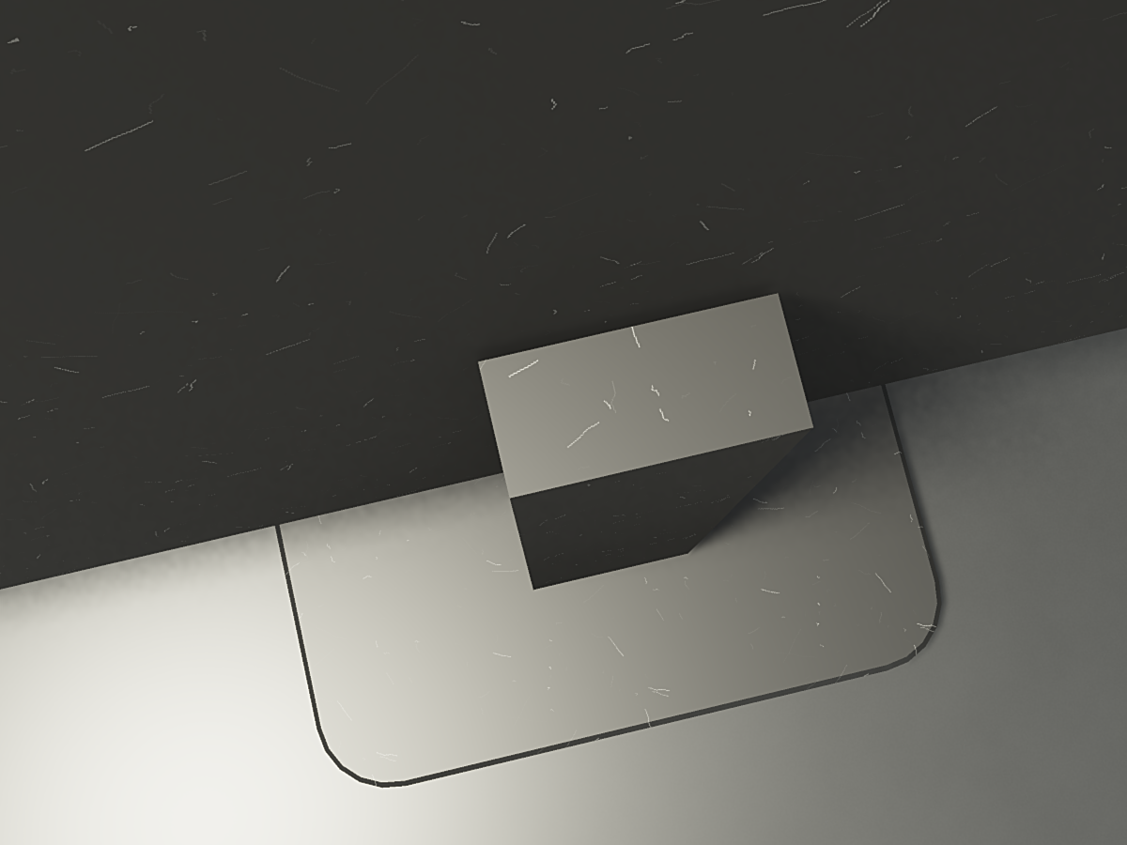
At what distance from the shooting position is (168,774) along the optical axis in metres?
0.54

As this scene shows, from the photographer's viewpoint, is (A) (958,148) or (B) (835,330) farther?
(B) (835,330)

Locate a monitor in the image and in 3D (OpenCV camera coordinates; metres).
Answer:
[604, 290], at (0.007, -0.021, 0.256)

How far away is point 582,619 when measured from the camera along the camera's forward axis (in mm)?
540

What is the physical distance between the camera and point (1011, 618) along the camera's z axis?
0.55 meters

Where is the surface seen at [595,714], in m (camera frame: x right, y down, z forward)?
(0.011, 0.099, 0.535)

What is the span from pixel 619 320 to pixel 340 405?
0.184 ft

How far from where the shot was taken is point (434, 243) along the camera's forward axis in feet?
0.68

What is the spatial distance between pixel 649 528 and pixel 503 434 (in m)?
0.13

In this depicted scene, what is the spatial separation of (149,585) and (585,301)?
33.6 centimetres

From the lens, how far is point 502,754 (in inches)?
20.96

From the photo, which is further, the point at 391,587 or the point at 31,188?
the point at 391,587

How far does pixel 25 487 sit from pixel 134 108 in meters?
0.17

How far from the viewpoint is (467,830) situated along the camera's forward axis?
538mm

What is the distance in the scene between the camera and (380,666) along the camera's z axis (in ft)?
1.76

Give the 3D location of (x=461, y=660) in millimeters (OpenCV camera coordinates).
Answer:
(-35, 81, 538)

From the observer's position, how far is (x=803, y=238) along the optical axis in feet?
0.83

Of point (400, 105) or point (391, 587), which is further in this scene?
point (391, 587)
